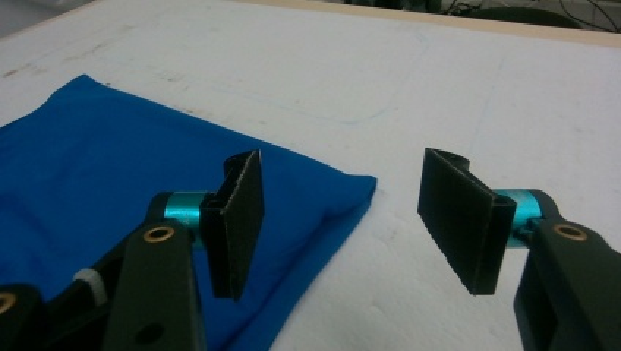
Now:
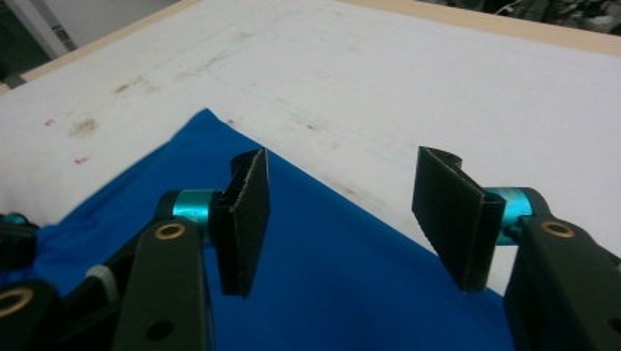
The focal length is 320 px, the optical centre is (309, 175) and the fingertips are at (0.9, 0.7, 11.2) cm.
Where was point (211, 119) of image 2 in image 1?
[88, 82]
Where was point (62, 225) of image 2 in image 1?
out of view
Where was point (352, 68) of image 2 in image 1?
[210, 41]
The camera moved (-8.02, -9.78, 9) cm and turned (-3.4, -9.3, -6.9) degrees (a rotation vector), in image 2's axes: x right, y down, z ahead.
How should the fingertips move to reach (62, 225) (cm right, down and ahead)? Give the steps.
Same point in image 1: out of view, so can't triangulate
Depth by eye ≈ 23.0 cm
Right of the camera ≈ -18.0 cm
Down from the camera ≈ 3.7 cm
Offset = (right, down, depth) - fingertips = (-18.0, 3.7, 23.0) - (0.9, 0.7, 11.2) = (-18.9, 3.0, 11.8) cm
Between the fingers? no
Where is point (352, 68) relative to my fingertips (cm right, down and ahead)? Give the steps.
Same point in image 1: (210, 41)
Lens distortion: small
With the camera's turn undone = (210, 41) rotated by (3.4, 9.3, 6.9) degrees = (280, 15)
Parallax in x = 280 - 352 = -72 px
Pixels from centre = 280 - 309 = -29 px
Depth = (focal length · move right - pixels from centre · move ahead) / parallax = (320 · (-8.02) - (-29) · 9) / (-72) = (-2566.4 - (-261)) / (-72) = -2305.4 / (-72) = 32.0 cm
Right of the camera = (x - centre x) · depth / focal length = (352 - 309) · 32.0 / 320 = 4.3 cm
Down from the camera = (y - centre y) · depth / focal length = (68 - 175) · 32.0 / 320 = -10.7 cm
Offset = (right, down, depth) - fingertips = (4.3, -10.7, 32.0) - (0.9, 0.7, 11.2) = (3.4, -11.4, 20.8) cm
Between the fingers? no
